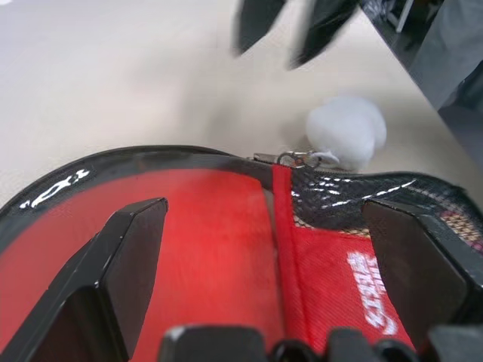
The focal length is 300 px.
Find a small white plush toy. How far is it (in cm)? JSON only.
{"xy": [346, 128], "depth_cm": 20.5}
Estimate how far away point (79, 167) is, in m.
0.204
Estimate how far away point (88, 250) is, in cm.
6.6
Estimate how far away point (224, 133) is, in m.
0.257
